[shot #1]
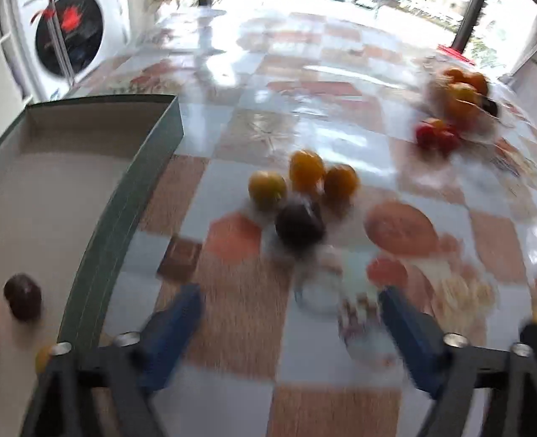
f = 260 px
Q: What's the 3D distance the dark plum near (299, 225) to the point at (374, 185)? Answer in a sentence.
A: They're about 2.9 in apart.
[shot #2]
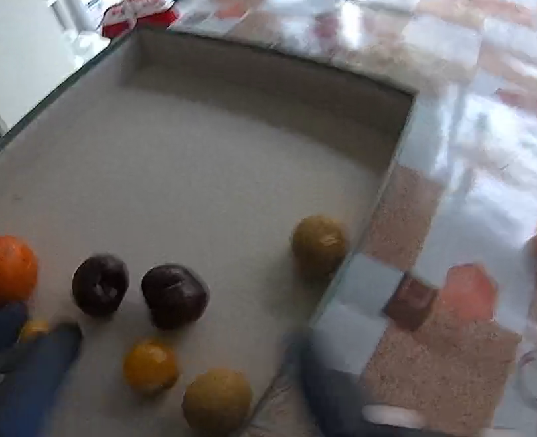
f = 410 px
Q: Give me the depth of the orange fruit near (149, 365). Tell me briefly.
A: Approximately 5.7 in.
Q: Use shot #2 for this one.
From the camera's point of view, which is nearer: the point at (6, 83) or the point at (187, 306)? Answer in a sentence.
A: The point at (187, 306) is closest.
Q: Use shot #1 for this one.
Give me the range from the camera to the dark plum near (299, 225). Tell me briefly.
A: 5.1 in.
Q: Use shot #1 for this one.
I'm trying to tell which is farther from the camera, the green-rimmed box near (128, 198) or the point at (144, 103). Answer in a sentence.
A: The point at (144, 103) lies farther out.
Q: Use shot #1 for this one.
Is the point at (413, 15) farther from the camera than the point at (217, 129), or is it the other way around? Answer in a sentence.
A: The point at (413, 15) is further.
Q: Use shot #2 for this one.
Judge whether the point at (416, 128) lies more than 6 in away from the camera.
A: Yep.
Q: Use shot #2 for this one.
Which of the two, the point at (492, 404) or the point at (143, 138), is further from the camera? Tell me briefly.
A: Looks like the point at (143, 138).
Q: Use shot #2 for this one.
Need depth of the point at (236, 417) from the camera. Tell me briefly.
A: Close to 5.2 in.
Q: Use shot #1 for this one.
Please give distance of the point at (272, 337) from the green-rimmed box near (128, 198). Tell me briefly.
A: Around 4.1 in.
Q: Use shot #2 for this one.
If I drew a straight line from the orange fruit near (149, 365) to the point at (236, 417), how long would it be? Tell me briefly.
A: Estimated: 1.6 in.
